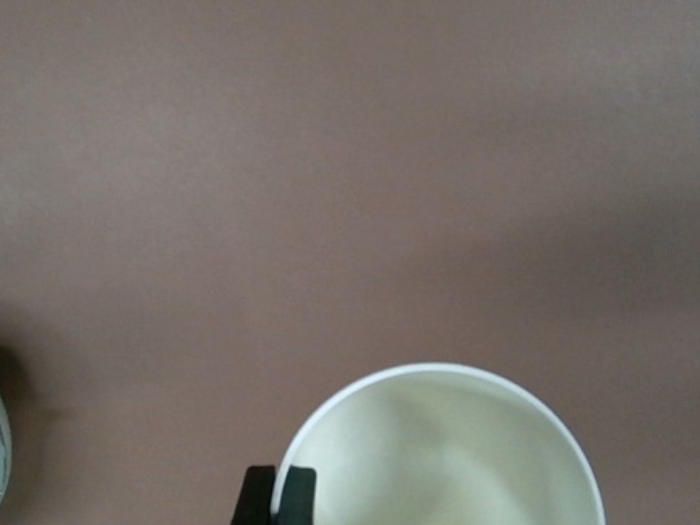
The depth of the point at column 204, row 251 is 19.4 inches.
For the point at column 493, row 519 versus the point at column 627, row 151, closer to the camera is the point at column 493, row 519.
Ranking the point at column 381, row 407 and the point at column 589, row 405 by depth, the farther comes out as the point at column 589, row 405.
In the real scene, the point at column 204, row 251 and the point at column 676, row 235 are separated by 14.3 inches, point to point.
From the viewpoint of this photo, the point at column 676, row 235 is 19.3 inches away.
The depth of the point at column 360, row 127 is 18.7 inches.
